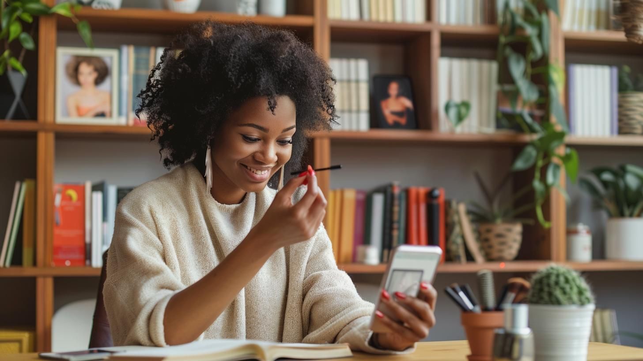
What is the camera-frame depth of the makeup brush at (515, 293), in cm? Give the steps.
Edge pixels: (513, 277), (501, 310)
True span across the line of sight: about 5.0 cm
Span in the image = sqrt((513 - 501)^2 + (310 - 277)^2) = 35 px
Focal length: about 730 px
Distance = focal length * true span / span in the image = 730 * 5.0 / 35 = 104.3 cm
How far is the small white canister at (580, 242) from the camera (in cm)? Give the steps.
Edge pixels: (579, 222), (579, 262)
True span across the line of sight: about 15.4 cm
Span in the image = 262 - 222 = 40 px
Distance = focal length * true span / span in the image = 730 * 15.4 / 40 = 281.1 cm
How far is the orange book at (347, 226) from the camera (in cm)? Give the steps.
Edge pixels: (349, 188), (345, 263)
True span across the line of sight: about 28.1 cm
Span in the image = sqrt((349 - 345)^2 + (263 - 188)^2) = 75 px
Distance = focal length * true span / span in the image = 730 * 28.1 / 75 = 273.5 cm
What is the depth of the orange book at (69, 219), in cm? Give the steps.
Edge pixels: (69, 183), (69, 266)
True span across the line of sight: about 28.9 cm
Span in the image = 266 - 183 = 83 px
Distance = focal length * true span / span in the image = 730 * 28.9 / 83 = 254.2 cm
